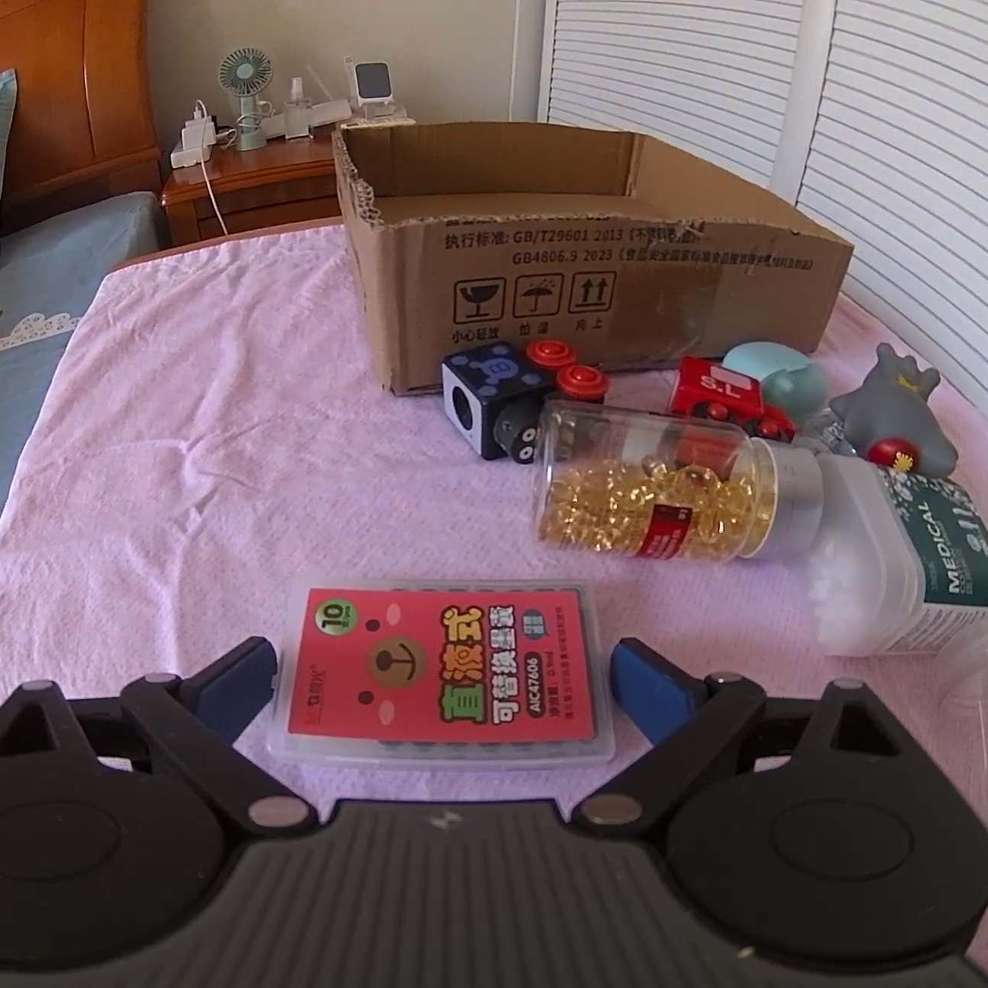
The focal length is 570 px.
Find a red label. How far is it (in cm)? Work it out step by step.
Position in the image: (432, 666)
Endpoints: (295, 664), (588, 667)
Size in pixels = √((588 − 295)² + (667 − 664)²) = 293 px
True size ≈ 7.8 cm
Distance from the camera = focal length × true size ÷ size in pixels = 570 × 7.8 ÷ 293 = 15.2 cm
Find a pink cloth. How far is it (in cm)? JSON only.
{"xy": [216, 454], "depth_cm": 20.9}
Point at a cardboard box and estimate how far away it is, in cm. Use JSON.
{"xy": [626, 248], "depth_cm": 19.9}
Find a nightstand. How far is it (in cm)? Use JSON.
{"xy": [276, 183], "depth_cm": 73.9}
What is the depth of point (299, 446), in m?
0.214
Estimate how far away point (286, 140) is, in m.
0.868
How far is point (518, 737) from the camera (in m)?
0.130
